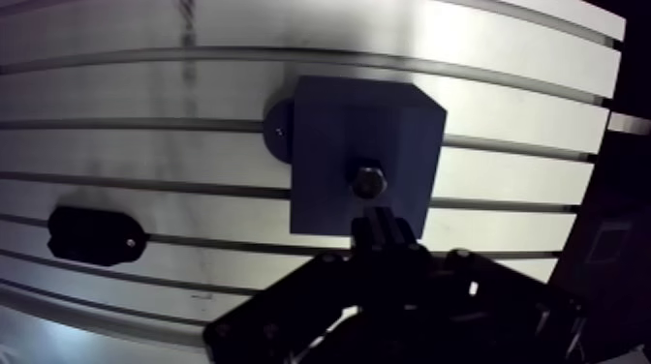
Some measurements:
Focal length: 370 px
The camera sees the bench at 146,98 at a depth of 23.8cm.
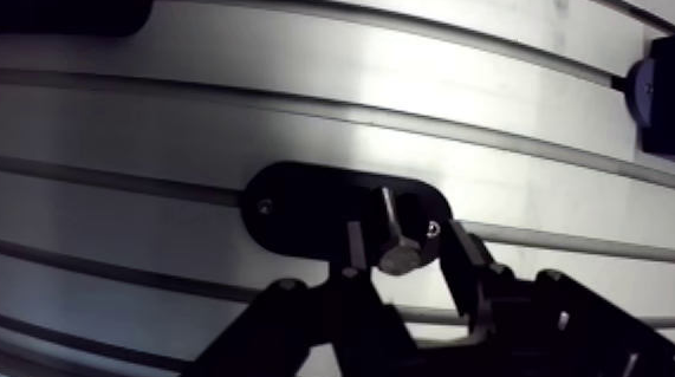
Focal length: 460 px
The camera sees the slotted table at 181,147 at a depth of 21.5cm.
